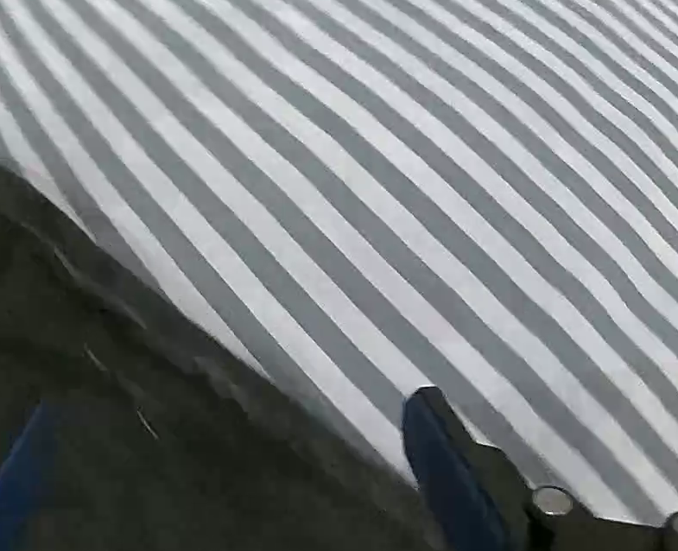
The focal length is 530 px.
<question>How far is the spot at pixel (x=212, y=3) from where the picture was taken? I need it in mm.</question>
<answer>The depth is 210 millimeters.</answer>
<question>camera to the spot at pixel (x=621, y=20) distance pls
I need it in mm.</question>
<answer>214 millimeters.</answer>
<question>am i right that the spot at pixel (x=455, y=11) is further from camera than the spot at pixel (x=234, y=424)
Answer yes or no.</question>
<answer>Yes</answer>
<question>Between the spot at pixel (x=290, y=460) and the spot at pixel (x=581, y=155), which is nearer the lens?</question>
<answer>It's the spot at pixel (x=290, y=460).</answer>
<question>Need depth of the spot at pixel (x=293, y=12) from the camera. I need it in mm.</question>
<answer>The depth is 208 millimeters.</answer>
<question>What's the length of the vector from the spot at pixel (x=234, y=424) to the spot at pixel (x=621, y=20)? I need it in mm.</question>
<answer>That's roughly 249 millimeters.</answer>
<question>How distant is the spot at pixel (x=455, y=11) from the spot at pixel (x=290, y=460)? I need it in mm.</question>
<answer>Close to 191 millimeters.</answer>
